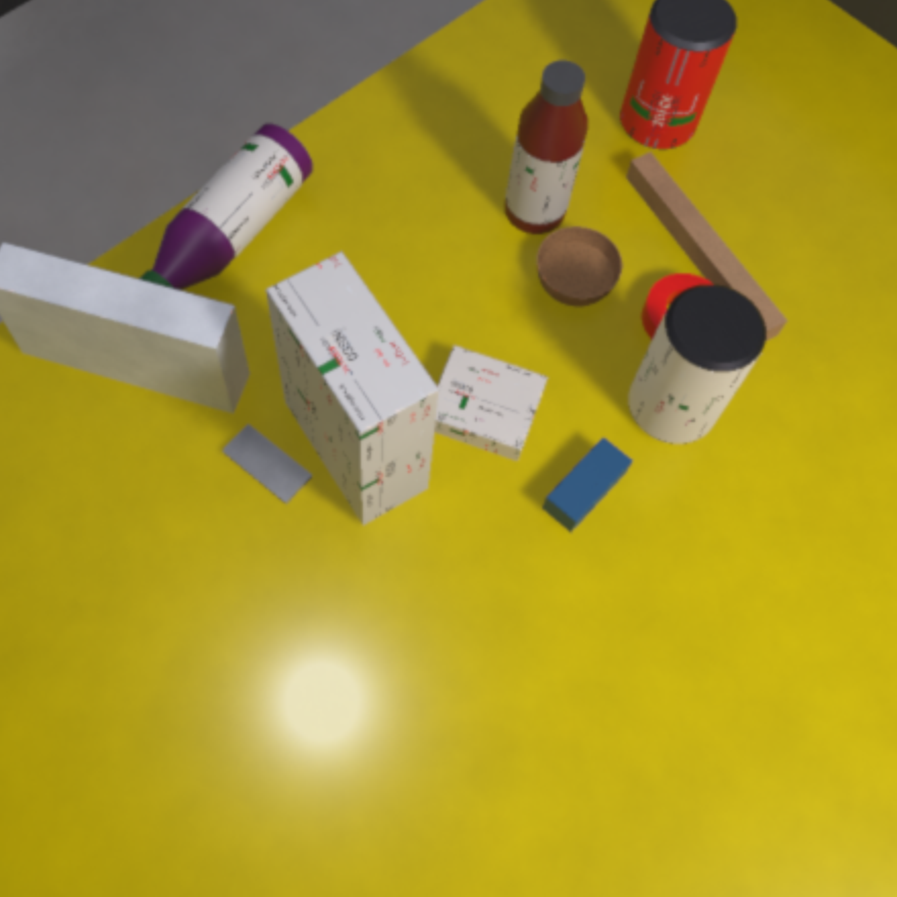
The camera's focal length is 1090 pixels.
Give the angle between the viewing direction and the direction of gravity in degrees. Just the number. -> 24
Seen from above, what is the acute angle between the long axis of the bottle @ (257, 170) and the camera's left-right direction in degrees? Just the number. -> 56
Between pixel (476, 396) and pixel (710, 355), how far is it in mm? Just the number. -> 174
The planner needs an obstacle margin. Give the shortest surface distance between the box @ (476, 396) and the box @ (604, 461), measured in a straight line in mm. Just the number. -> 36
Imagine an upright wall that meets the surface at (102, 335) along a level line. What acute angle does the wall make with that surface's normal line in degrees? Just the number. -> 90
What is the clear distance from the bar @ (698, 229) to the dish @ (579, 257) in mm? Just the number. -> 55
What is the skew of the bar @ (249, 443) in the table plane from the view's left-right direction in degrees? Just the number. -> 39
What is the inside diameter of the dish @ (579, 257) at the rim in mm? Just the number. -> 65
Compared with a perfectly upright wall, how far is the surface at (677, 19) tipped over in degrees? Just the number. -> 90
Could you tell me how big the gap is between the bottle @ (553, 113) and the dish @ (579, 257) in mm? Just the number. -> 11
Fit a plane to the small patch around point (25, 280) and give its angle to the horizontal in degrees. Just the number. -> 0
